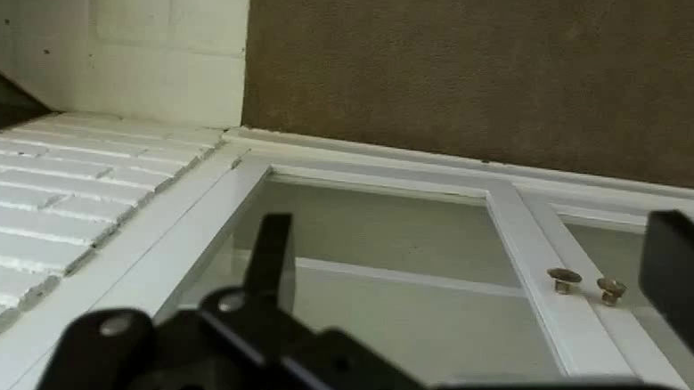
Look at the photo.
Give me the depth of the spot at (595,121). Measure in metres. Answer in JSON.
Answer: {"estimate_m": 0.860}
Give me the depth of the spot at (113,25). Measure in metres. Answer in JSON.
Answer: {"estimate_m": 0.877}
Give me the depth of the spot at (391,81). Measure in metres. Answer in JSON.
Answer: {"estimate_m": 0.868}
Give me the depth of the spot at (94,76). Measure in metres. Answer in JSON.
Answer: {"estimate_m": 0.902}
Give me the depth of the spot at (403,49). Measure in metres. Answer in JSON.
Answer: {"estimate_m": 0.854}
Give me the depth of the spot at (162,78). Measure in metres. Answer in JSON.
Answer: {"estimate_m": 0.894}
